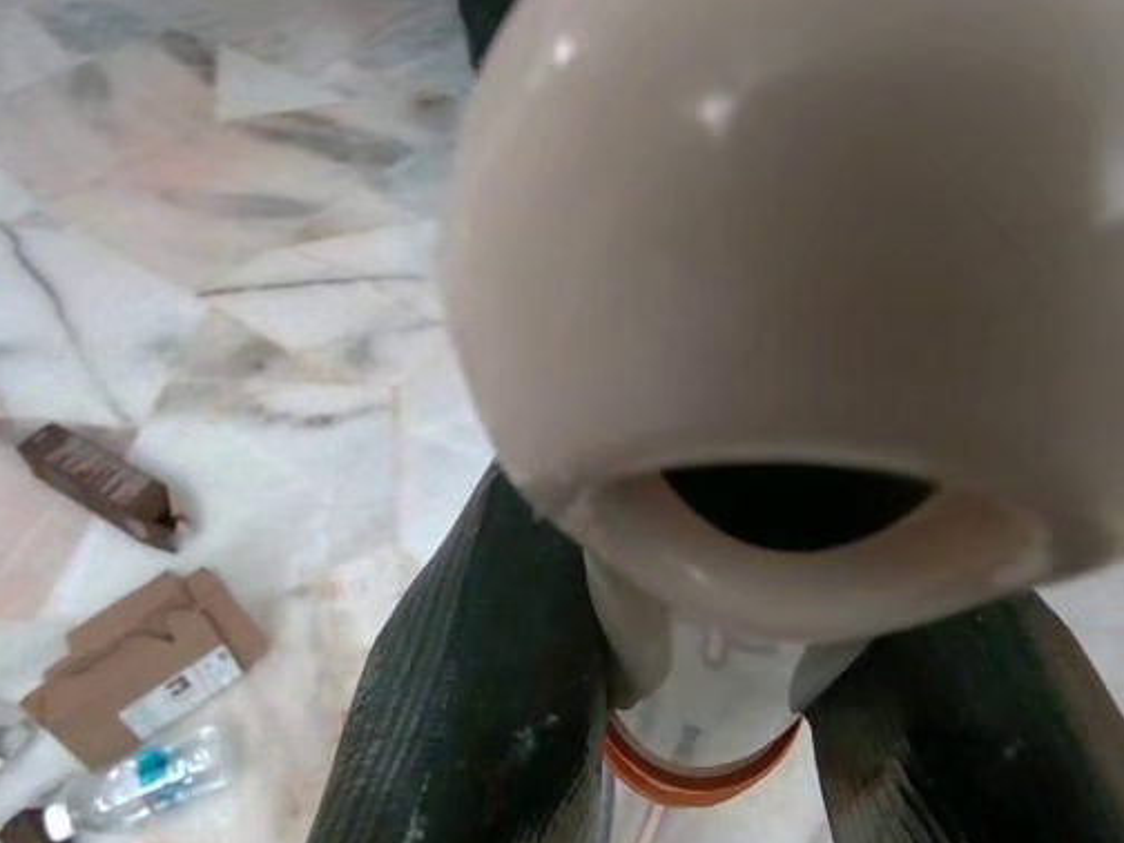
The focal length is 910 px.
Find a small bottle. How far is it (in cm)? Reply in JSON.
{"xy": [181, 770], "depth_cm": 72.3}
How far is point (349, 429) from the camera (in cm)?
97.5
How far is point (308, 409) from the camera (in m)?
0.991
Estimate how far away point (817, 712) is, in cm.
7.2
